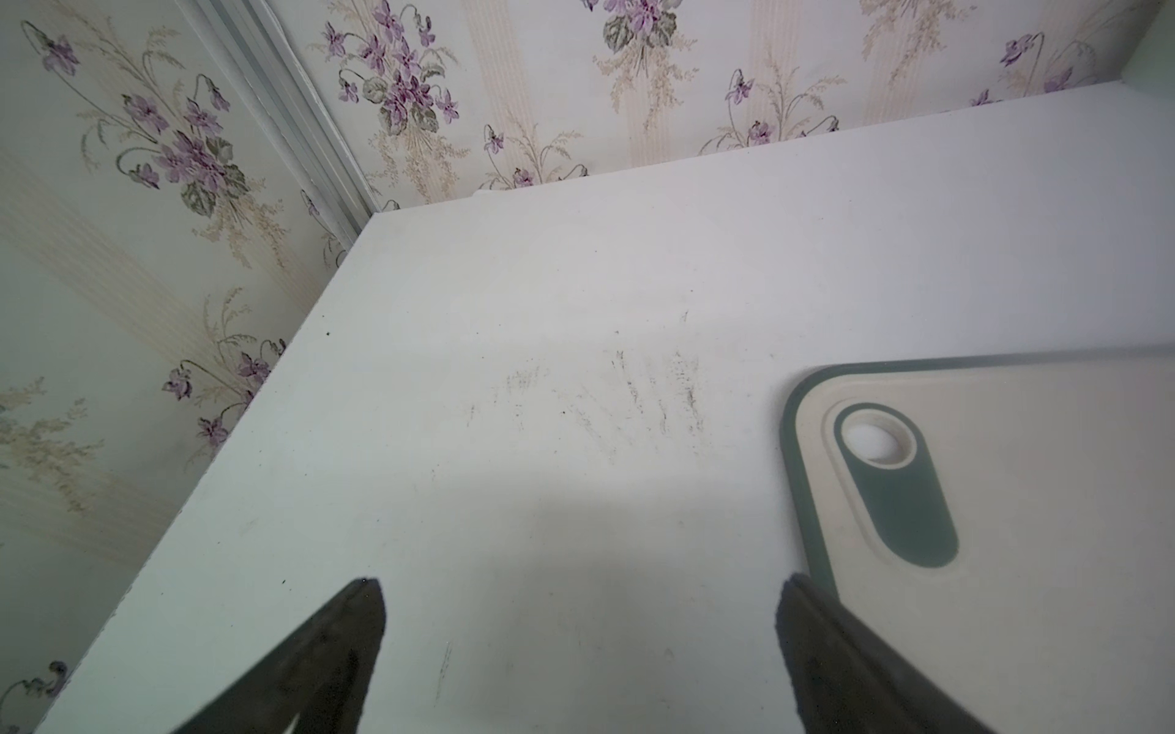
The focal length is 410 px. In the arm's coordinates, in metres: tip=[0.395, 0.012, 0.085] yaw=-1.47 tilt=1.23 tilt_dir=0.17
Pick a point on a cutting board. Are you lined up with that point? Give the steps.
Cutting board: pixel (981, 480)
Going straight down, the gripper lands at: (625, 660)
Error right in the image ~ 0.143 m
Error up in the image ~ 0.049 m
Image right, in the arm's axes = (cos(yaw), sin(yaw)) = (cos(-1.47), sin(-1.47)) = (0.101, -0.995)
Image up, in the arm's axes = (-sin(yaw), cos(yaw)) = (0.995, 0.101)
Move = error right * image right + error up * image up = 0.143 * (0.101, -0.995) + 0.049 * (0.995, 0.101) = (0.063, -0.137) m
Goal = tip + move = (0.395, 0.012) + (0.063, -0.137) = (0.458, -0.125) m
Distance to move = sqrt(0.063**2 + (-0.137)**2) = 0.151 m
Lined up (within 0.02 m)? 0.151 >= 0.02, so no
